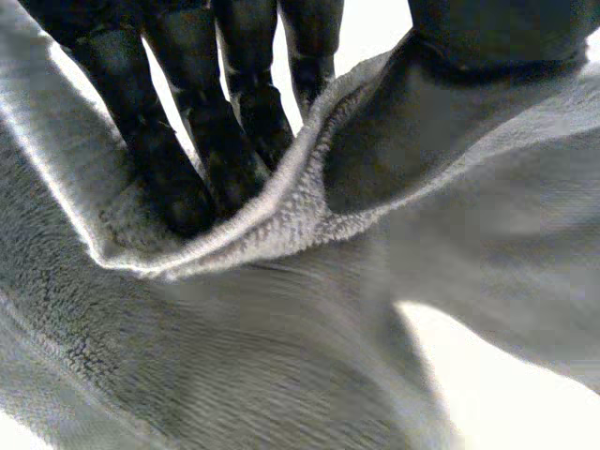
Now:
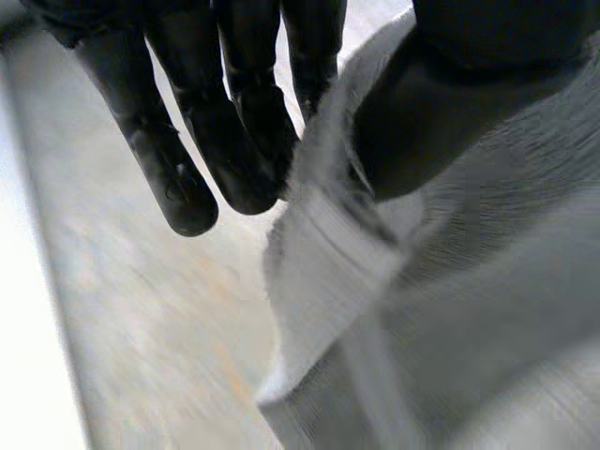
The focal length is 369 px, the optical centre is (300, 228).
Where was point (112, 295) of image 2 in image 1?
out of view
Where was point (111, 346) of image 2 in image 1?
out of view
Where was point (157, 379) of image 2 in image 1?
out of view
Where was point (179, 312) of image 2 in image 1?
out of view
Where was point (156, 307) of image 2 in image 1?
out of view
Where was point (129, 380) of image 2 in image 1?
out of view
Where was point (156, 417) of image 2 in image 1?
out of view
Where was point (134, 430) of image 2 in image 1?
out of view
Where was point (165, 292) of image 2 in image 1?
out of view
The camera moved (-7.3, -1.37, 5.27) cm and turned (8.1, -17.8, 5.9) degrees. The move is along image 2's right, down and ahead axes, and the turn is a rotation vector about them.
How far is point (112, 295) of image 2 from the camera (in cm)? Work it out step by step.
In image 1: out of view, so can't triangulate
Estimated depth ≈ 62.2 cm
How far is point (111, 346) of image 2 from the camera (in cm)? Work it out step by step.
In image 1: out of view, so can't triangulate
Estimated depth ≈ 58.4 cm
